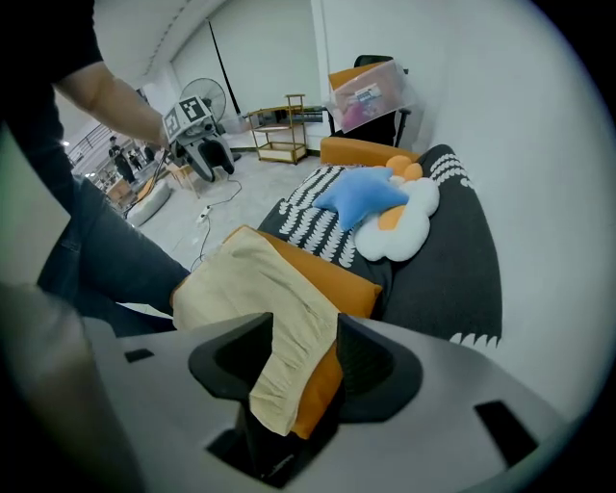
Query: Work out which of the spot at (294, 302) and the spot at (324, 172) is closer to the camera.
Result: the spot at (294, 302)
Query: Is the shorts at pixel (279, 376) at less than 0.14m from the camera? Yes or no?
Result: no
Query: The shorts at pixel (279, 376) to the spot at (282, 143), how far (meters)?
Result: 2.297m
Query: The spot at (282, 143) is it farther from camera than the spot at (427, 251)? Yes or no?
Result: yes
Query: Which is the more distant of the spot at (296, 373) and the spot at (235, 332)?
Result: the spot at (296, 373)
Query: How far off is the spot at (288, 238) from whoever took this picture (meters)?
Result: 0.547m
